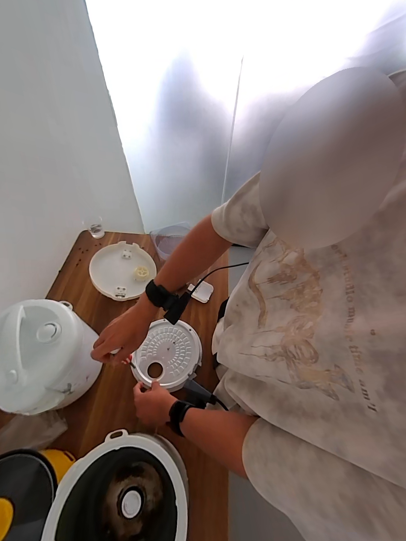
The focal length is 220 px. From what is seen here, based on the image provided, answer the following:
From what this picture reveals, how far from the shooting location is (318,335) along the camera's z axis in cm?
21.1

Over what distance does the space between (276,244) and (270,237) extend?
1.5cm

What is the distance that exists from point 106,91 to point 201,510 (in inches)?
66.49

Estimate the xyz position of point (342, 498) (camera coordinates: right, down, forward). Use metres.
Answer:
(0.125, 0.204, 0.194)

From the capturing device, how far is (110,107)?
1.178 metres

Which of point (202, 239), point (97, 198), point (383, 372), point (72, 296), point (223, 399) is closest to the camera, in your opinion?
point (383, 372)

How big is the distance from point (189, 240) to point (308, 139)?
1265 millimetres

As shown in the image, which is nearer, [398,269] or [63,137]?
[398,269]

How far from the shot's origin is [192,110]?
4.116ft

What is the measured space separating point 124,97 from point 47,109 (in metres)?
0.356

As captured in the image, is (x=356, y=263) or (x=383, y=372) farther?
(x=356, y=263)

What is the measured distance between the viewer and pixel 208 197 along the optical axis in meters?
1.820

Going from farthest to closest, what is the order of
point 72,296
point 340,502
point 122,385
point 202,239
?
1. point 72,296
2. point 122,385
3. point 202,239
4. point 340,502

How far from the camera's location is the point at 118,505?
0.399 metres

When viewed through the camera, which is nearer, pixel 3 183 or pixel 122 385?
pixel 122 385

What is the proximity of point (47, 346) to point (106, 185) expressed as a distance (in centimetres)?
132.6

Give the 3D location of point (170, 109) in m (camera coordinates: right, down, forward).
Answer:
(-0.176, -0.865, 1.158)

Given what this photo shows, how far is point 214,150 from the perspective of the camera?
1.655 meters

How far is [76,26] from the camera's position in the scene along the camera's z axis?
0.850 m

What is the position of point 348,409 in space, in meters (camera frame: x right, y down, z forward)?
(0.137, 0.131, 0.203)

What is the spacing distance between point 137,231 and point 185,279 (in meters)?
1.479

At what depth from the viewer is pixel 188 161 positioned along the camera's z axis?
1.537 meters

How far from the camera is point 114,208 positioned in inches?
63.14
